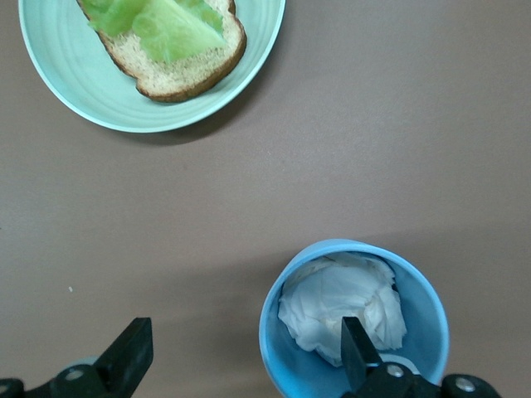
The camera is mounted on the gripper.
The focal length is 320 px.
Left/right offset of the light-blue cup with respect to the end effector? (in centimetres) Round it. Answer in JSON. Positive means left.
Answer: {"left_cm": -3}
In the gripper frame, what is the left/right and up/down move toward the green plate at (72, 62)? (in centimetres) Round it. Answer in JSON. Positive means left and up.
Answer: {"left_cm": 14, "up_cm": 16}
Range to the green plate? (in centimetres) Round it. Answer in JSON.
Answer: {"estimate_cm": 25}
